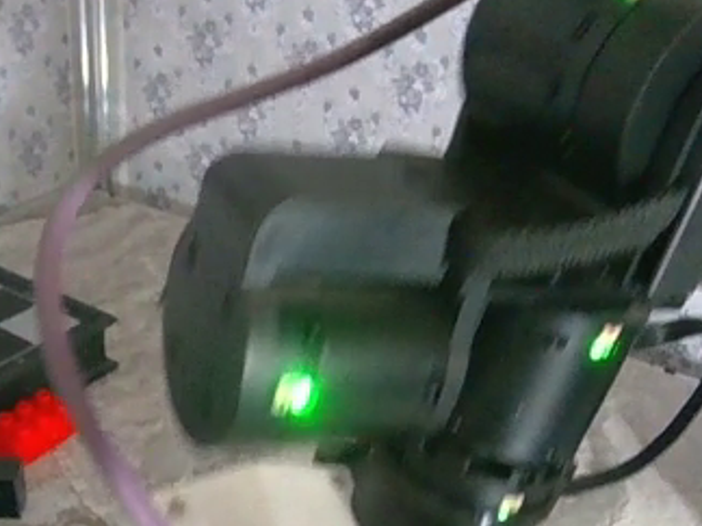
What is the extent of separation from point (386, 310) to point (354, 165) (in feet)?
0.119

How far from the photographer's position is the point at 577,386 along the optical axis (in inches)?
8.86

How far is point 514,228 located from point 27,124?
807 mm

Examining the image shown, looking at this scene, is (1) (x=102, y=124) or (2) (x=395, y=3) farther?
(1) (x=102, y=124)

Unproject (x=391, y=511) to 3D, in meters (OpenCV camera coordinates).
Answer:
(0.012, 0.076, 0.254)

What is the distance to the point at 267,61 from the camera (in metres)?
0.869

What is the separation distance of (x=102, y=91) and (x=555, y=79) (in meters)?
0.824

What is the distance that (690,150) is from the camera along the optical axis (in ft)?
0.620

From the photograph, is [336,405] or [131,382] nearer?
[336,405]

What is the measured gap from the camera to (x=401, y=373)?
196 mm

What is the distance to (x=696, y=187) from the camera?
18.9cm

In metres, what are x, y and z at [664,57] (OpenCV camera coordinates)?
(0.066, -0.043, 0.184)

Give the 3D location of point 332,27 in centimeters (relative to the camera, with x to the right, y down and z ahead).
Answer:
(-1.8, -22.3, 82.7)

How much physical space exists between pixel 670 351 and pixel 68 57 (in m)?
0.684

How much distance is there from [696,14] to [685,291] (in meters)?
0.065

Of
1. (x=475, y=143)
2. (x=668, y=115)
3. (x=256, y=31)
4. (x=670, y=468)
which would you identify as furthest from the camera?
(x=256, y=31)

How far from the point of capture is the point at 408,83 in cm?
81.3

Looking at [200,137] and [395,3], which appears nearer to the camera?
[395,3]

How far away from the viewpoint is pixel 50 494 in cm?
49.7

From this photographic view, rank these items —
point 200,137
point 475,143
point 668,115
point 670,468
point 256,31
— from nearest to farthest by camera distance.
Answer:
1. point 668,115
2. point 475,143
3. point 670,468
4. point 256,31
5. point 200,137

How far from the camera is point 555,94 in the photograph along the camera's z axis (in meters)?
0.207

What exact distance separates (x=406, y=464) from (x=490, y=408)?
0.036 m

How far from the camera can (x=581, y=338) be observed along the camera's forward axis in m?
0.218
